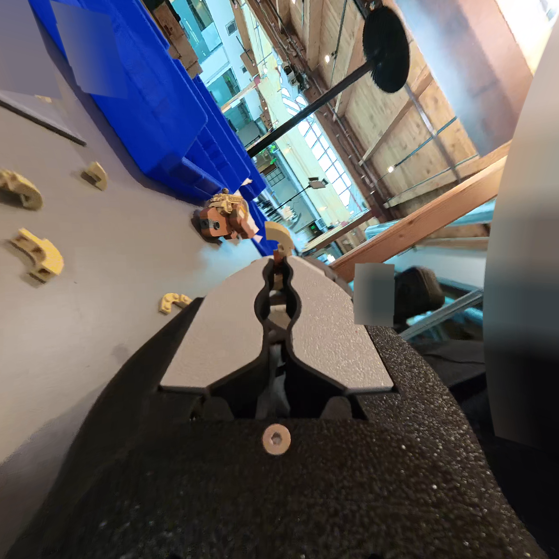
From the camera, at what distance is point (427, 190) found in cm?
403.2

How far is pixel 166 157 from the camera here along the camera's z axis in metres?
0.270

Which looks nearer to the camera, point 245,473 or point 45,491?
point 245,473

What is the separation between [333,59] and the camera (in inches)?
182.62

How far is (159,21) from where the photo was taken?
6.418 ft

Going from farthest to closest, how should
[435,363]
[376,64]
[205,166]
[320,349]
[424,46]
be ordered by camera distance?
[424,46], [376,64], [205,166], [435,363], [320,349]

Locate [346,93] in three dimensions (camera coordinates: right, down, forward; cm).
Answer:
(138.9, -382.5, 483.3)

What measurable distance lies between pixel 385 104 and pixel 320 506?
17.870ft

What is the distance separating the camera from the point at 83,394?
0.106 metres

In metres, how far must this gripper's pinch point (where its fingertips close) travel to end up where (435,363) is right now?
0.326

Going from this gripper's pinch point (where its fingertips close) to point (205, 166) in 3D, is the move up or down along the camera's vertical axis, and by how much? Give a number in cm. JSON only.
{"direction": "up", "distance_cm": 20.7}

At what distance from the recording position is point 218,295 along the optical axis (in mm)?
95

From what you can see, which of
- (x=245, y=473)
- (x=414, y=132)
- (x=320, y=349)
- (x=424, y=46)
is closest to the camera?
(x=245, y=473)

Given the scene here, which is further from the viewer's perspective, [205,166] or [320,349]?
[205,166]

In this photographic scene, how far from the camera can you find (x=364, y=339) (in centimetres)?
7.7

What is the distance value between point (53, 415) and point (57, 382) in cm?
1.3

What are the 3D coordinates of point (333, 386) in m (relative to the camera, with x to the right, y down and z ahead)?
(0.015, 0.029, 0.064)

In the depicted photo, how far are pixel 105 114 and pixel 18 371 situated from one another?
308 millimetres

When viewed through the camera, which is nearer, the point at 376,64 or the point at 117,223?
the point at 117,223

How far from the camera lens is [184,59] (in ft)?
7.083

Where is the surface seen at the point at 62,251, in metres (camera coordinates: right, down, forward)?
(-0.125, -0.016, 0.135)

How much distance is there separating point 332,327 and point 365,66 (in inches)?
73.16

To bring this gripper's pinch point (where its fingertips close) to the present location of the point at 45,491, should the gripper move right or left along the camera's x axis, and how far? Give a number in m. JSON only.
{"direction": "left", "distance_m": 0.080}

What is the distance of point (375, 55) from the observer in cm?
134.2

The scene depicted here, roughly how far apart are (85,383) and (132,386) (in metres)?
0.072

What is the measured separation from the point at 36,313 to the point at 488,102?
2574 mm

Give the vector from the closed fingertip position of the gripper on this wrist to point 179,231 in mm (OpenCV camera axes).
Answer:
(-121, -48, 142)
